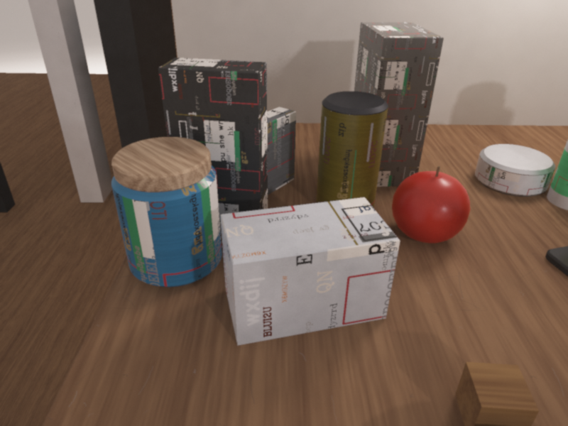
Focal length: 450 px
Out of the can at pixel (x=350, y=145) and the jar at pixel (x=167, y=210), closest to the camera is the jar.
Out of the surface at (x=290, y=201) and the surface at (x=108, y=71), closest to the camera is the surface at (x=290, y=201).
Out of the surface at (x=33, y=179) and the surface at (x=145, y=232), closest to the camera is the surface at (x=145, y=232).
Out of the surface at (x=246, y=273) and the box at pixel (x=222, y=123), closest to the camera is the surface at (x=246, y=273).
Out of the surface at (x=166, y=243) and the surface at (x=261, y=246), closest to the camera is the surface at (x=261, y=246).
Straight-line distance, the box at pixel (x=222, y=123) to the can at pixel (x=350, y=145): 13 cm.
